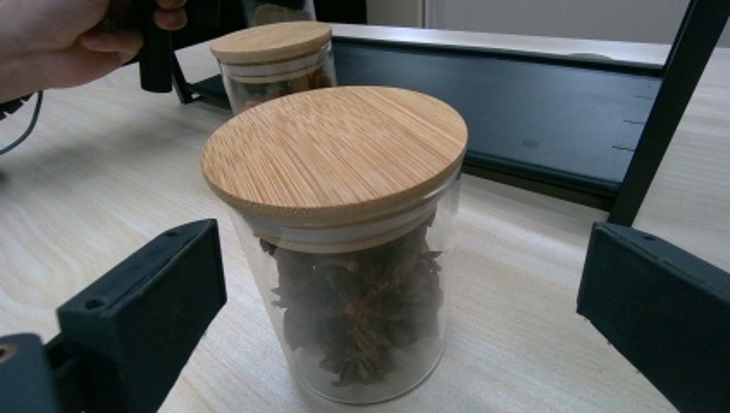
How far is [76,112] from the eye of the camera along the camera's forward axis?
0.40 metres

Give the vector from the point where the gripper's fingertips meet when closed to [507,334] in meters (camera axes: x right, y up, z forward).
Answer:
(0.047, -0.044, 0.035)

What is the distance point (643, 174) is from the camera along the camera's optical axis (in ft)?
0.57

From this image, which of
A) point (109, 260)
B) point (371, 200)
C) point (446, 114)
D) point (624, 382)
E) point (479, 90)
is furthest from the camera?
point (479, 90)

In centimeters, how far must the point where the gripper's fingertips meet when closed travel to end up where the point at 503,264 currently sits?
9.0

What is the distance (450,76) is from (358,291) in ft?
1.07

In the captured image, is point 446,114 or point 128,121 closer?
point 446,114

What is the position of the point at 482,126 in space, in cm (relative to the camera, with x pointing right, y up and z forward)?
(8.7, 5.9, 27.7)

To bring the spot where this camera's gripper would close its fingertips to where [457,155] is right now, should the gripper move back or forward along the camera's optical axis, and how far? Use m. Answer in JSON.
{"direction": "back", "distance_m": 0.034}

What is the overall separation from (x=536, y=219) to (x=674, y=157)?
4.88 inches

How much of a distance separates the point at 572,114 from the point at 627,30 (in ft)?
5.37

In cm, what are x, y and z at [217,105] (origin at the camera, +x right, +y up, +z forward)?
(-14.7, 10.1, 37.3)

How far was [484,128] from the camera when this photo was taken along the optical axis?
0.898 feet

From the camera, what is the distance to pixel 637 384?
128 mm

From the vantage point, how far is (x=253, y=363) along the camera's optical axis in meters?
0.14

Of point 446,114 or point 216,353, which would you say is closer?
point 446,114

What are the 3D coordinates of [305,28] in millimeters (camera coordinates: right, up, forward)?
(-31, 95, 198)

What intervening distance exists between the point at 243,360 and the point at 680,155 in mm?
293

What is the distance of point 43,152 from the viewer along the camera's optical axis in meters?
0.32

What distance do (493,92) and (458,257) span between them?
0.20m

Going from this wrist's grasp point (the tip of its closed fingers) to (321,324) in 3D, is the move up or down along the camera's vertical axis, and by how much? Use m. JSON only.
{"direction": "down", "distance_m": 0.024}

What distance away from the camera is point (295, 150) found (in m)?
0.09

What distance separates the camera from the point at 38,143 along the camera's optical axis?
334 mm

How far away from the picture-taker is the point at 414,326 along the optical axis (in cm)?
10.6

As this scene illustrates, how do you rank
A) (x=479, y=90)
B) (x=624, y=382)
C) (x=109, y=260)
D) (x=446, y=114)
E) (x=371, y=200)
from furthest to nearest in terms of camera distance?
1. (x=479, y=90)
2. (x=109, y=260)
3. (x=624, y=382)
4. (x=446, y=114)
5. (x=371, y=200)

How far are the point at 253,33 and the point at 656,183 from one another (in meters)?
0.25
